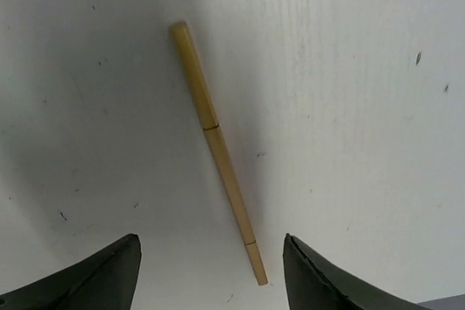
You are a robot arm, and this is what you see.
- Does the TCP fall short of the thin wooden stick @ (216,150) after 19 millimeters along its heading?
- Yes.
- Tell me if the tool tip is pointed at the thin wooden stick @ (216,150) with no more than 10 millimeters of miss.
- No.
